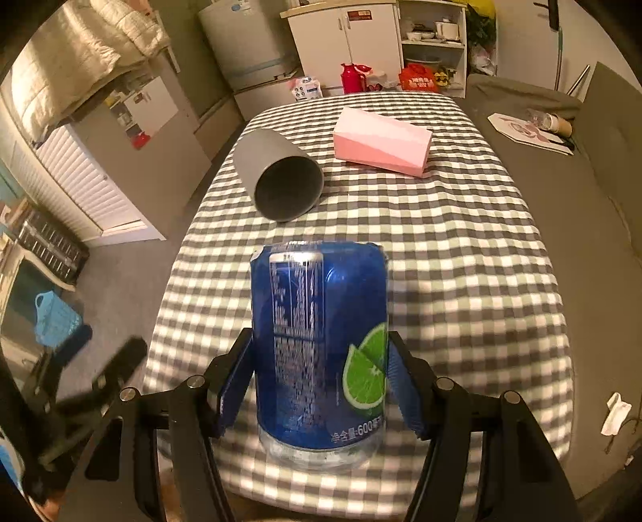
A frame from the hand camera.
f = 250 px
Q1. Any checked table in view?
A1. yes

Q2. Point to the grey cup, then give the depth in m.
A2. <277, 177>, 0.257 meters

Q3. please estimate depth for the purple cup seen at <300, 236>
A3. no purple cup in this image

